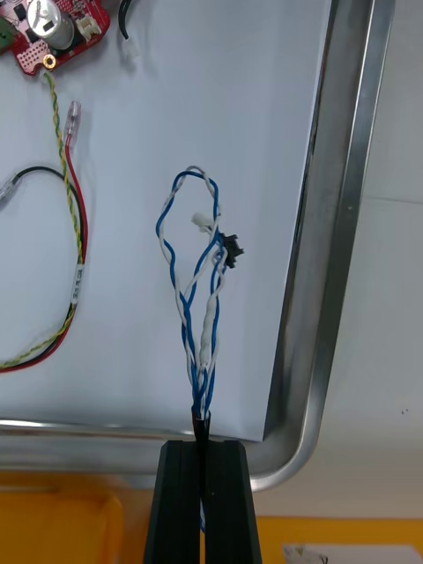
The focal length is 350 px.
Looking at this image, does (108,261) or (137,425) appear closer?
(108,261)

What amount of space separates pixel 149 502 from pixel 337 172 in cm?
24.3

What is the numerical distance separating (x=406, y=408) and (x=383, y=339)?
2.20 inches

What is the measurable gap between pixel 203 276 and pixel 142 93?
0.104 m

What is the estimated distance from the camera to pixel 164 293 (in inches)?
8.16

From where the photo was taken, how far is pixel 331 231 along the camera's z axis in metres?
0.181

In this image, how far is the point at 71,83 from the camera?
7.09 inches

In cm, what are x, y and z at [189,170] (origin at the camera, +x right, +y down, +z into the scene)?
(-0.8, -6.2, 19.3)

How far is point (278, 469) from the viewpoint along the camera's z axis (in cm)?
20.6

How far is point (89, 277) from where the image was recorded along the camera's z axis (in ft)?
0.663

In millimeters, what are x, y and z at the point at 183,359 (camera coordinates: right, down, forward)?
(-13, 48, 217)

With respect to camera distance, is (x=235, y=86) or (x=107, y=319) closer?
(x=235, y=86)

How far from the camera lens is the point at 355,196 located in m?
0.176

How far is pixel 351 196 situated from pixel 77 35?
154 mm

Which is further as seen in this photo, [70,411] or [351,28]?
[70,411]

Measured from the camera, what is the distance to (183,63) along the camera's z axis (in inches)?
7.14

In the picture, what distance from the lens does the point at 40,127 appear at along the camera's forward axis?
0.183 m

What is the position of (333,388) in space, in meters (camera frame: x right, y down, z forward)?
(0.086, 0.071, 0.231)

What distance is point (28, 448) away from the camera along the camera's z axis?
0.203 metres

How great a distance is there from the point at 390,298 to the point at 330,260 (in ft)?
0.223

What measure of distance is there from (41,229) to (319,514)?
0.893 ft
